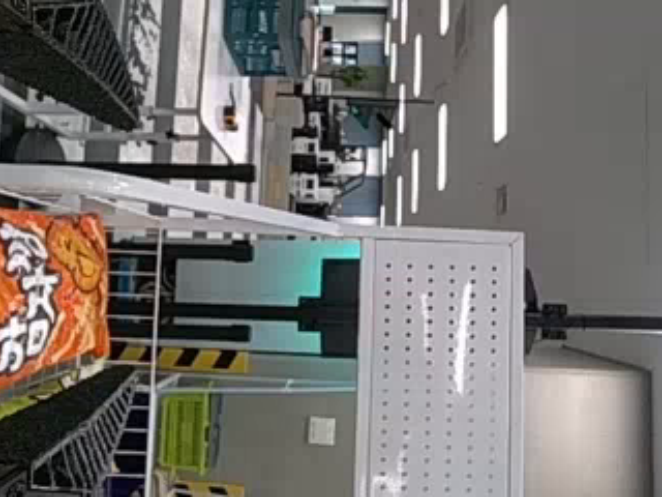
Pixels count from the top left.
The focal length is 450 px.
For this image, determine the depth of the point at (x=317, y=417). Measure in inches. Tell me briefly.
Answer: The depth of the point at (x=317, y=417) is 85.6in.
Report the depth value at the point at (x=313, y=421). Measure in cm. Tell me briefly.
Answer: The depth of the point at (x=313, y=421) is 216.9cm.
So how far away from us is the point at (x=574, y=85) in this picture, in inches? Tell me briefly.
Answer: The point at (x=574, y=85) lies at roughly 114.3in from the camera.
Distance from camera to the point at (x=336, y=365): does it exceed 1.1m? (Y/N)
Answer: Y.
